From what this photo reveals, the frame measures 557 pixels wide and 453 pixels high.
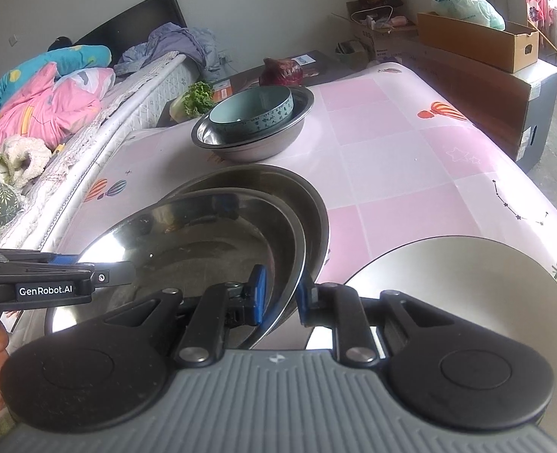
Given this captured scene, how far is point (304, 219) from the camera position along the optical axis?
0.220m

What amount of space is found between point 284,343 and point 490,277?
0.479 ft

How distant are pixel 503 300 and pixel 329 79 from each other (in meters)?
0.616

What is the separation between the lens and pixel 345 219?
0.250m

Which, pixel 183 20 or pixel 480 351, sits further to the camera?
pixel 183 20

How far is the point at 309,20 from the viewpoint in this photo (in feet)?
4.773

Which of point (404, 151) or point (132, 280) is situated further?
point (404, 151)

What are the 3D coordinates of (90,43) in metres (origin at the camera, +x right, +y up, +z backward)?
(-1.291, 1.215, -1.305)

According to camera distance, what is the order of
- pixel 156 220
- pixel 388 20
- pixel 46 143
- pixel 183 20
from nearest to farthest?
pixel 156 220 < pixel 46 143 < pixel 388 20 < pixel 183 20

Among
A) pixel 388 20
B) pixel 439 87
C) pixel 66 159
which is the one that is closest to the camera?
pixel 66 159

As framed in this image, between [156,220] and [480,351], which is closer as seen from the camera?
[480,351]

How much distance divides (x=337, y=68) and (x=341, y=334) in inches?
28.98

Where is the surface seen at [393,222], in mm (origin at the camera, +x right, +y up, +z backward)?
(100, 3, -233)

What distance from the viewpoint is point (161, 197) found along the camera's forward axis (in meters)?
0.358

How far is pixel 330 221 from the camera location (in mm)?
254

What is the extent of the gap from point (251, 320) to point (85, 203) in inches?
18.36

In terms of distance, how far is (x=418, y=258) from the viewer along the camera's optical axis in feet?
0.563

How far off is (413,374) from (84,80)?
47.78 inches

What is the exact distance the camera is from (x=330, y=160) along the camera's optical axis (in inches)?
12.28

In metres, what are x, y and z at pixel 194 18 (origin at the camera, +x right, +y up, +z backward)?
(-0.535, 1.305, -1.390)

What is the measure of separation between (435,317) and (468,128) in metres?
0.340

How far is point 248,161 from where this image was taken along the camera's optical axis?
34.3cm

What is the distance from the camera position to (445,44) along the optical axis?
66.4 centimetres
